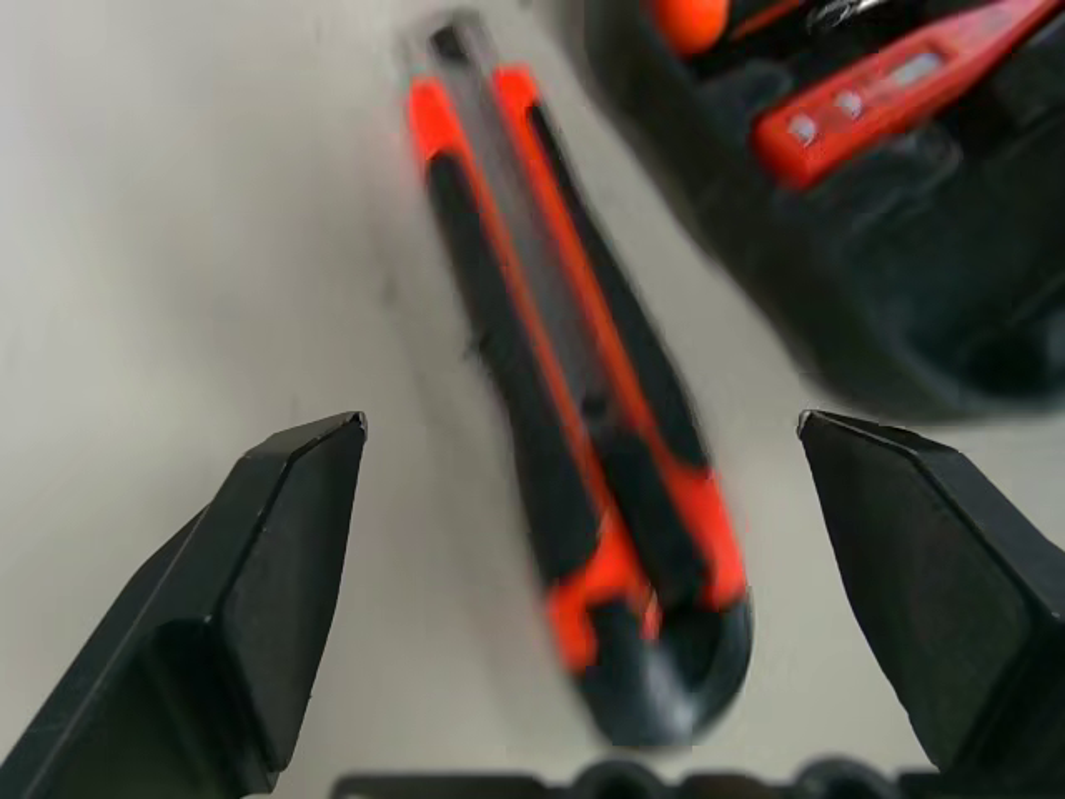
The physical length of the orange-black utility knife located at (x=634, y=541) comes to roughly 6 inches.
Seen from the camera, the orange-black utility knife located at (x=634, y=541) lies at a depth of 5 inches.
